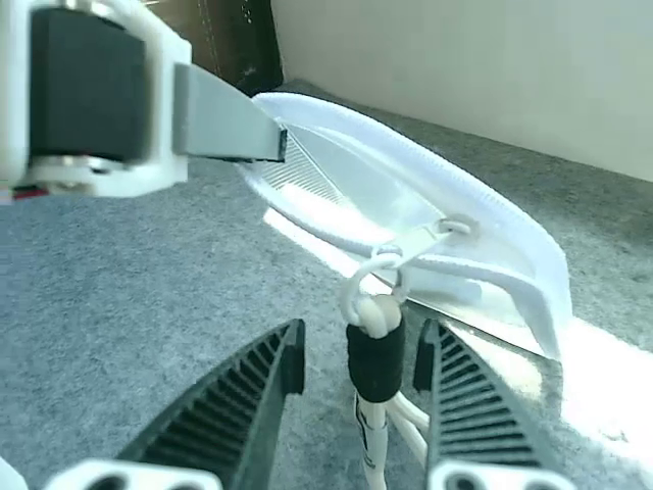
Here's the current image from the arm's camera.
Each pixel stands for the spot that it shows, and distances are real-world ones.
Query: What distance is there between the spot at pixel [294, 407] and the spot at pixel [429, 124]?
Result: 411 millimeters.
Query: Please report the distance between the lens and the spot at pixel [294, 407].
Result: 281 millimeters.
Query: Tell me which of the spot at pixel [447, 68] and the zip slider near [453, 228] is more distant from the lens.
Result: The spot at pixel [447, 68].
